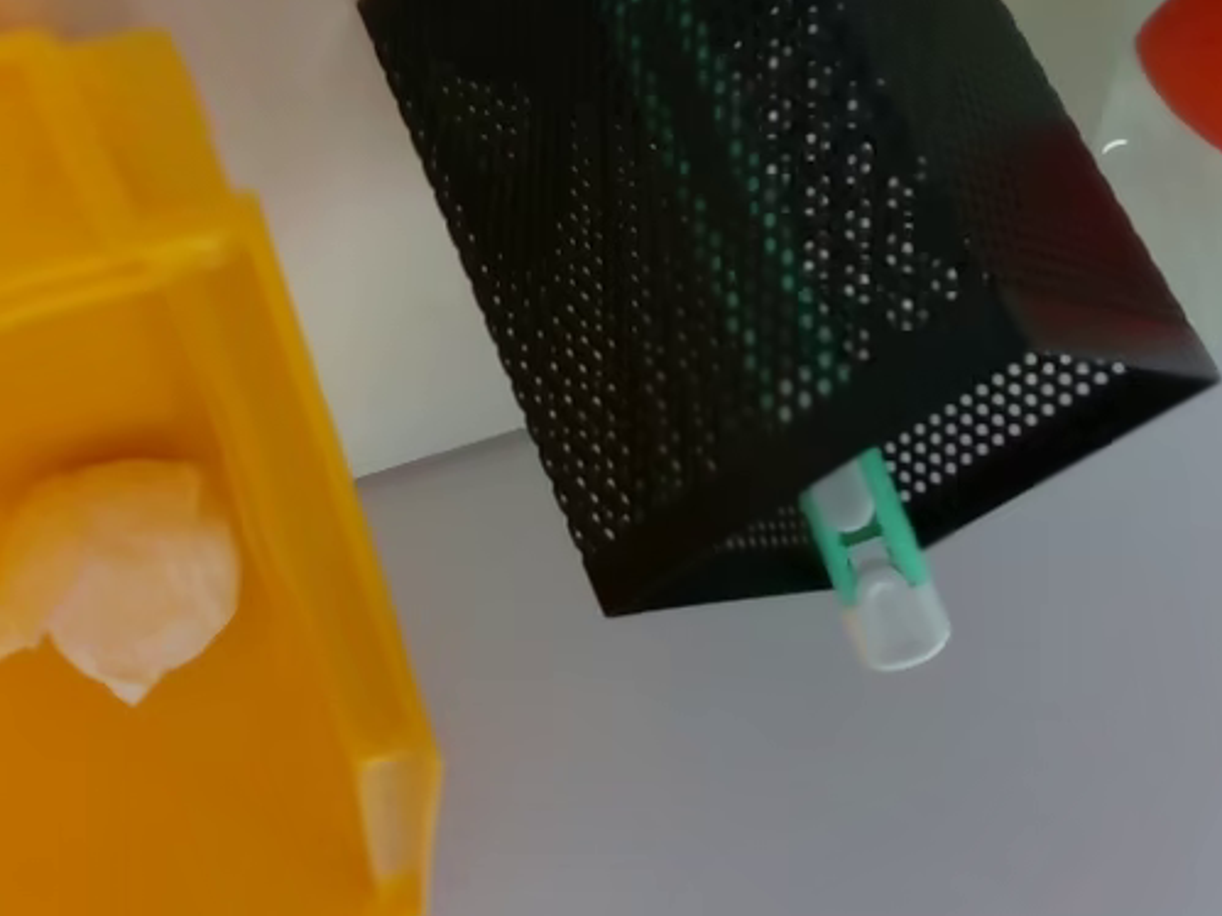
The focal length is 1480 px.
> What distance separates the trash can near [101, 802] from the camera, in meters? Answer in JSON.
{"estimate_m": 0.329}
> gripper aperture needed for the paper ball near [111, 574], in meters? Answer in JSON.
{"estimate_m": 0.048}
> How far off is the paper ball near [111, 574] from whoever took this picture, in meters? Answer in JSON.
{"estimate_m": 0.304}
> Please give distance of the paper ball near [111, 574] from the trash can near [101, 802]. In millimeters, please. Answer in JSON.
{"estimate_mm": 60}
